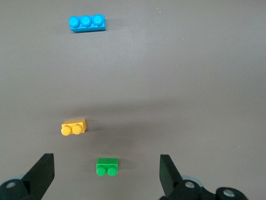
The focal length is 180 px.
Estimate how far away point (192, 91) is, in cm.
54.1
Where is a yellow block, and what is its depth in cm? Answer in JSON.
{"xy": [74, 127], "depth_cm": 50.0}
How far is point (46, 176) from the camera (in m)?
0.141
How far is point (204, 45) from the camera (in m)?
0.525
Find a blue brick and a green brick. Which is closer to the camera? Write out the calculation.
Blue brick: pixel (87, 23), depth ≈ 47.1 cm
Green brick: pixel (108, 166), depth ≈ 52.8 cm
Comparison: 47.1 < 52.8
Closer to the camera: blue brick
